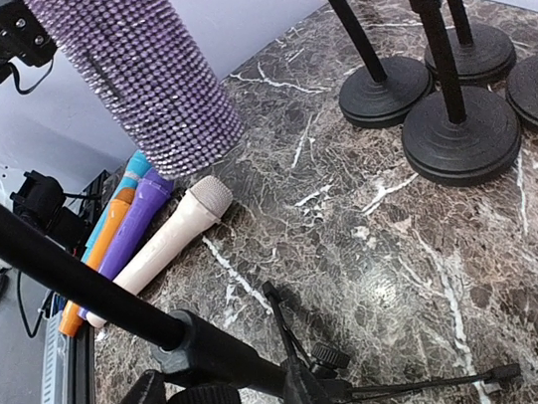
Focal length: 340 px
What's the approach-axis offset to the microphone at pixel [201, 208] from the fingertips? [millimetres] Return JSON.
=> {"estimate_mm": 257}
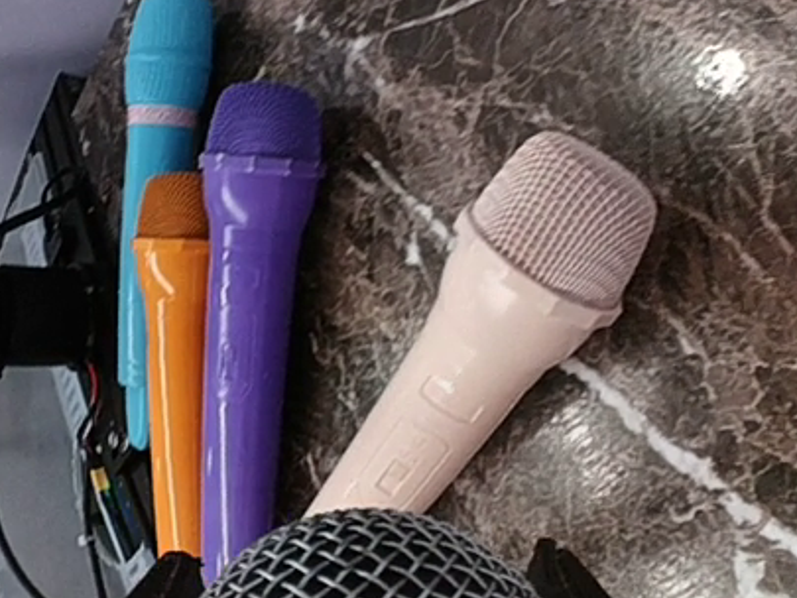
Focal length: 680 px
What's the approach-axis offset to the microphone at pixel [553, 233] from the fingertips? [millimetres] Return JSON.
=> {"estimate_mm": 77}
